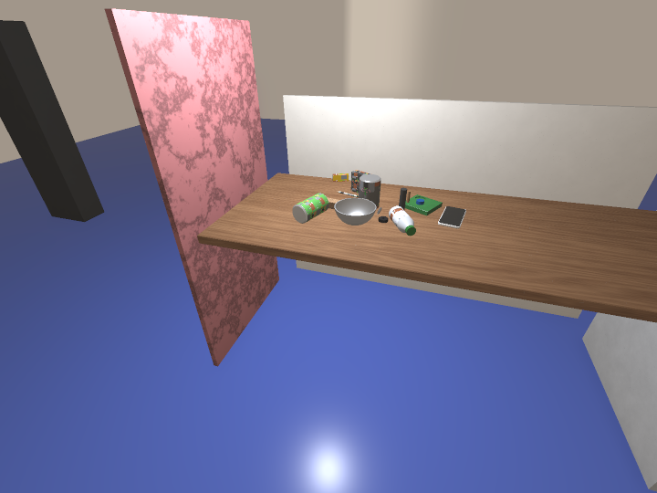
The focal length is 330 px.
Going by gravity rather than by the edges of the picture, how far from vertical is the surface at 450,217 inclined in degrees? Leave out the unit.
90
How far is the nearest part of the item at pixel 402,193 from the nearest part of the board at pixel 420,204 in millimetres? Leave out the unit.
31
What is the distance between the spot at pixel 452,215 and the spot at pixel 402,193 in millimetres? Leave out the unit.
183
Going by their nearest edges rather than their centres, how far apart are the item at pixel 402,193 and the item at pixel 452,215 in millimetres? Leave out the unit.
118
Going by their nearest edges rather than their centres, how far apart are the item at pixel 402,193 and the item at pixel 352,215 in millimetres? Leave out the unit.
95
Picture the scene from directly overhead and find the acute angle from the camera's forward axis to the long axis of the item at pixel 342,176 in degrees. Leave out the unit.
86
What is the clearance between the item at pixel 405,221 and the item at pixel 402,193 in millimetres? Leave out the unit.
34
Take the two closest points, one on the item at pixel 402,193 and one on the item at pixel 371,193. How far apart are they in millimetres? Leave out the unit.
71
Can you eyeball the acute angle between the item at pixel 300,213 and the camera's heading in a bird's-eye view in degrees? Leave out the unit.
38
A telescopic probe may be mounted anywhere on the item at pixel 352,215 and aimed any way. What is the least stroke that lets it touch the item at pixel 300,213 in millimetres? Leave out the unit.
40
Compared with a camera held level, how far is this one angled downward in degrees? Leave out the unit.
32
